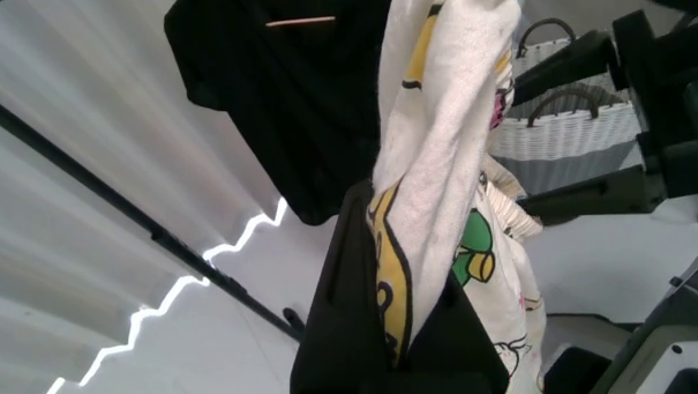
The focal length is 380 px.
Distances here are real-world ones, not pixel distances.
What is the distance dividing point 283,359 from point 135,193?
779 millimetres

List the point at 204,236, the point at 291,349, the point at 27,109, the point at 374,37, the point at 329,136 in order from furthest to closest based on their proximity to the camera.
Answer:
the point at 204,236
the point at 291,349
the point at 27,109
the point at 329,136
the point at 374,37

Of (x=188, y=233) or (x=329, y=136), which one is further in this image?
(x=188, y=233)

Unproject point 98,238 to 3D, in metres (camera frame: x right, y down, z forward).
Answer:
(-0.889, 0.148, 1.305)

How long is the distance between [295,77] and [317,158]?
21.4 cm

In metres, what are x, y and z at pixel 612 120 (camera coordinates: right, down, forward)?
(0.612, -0.177, 0.878)

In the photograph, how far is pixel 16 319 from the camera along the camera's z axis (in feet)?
4.12

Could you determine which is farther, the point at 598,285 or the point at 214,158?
the point at 214,158

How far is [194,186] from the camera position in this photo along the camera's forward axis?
56.88 inches

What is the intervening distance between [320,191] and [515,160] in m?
0.53

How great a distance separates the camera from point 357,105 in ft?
2.30

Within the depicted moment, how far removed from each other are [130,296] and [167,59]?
3.222 ft

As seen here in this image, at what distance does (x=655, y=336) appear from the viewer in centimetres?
35.3

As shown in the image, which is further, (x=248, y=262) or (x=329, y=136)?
(x=248, y=262)

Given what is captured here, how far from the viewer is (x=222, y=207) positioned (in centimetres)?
158.1

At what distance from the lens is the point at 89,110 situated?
107.6cm

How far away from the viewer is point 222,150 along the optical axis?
1.44 metres

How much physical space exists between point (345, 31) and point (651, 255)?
1031mm

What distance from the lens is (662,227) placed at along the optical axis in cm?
105.9

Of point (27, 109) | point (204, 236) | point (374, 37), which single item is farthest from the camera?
point (204, 236)

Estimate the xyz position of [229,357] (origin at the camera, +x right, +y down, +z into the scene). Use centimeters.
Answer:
(-42.0, 56.2, 128.8)

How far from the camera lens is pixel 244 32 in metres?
0.63

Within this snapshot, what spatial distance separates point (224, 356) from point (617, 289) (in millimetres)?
1238
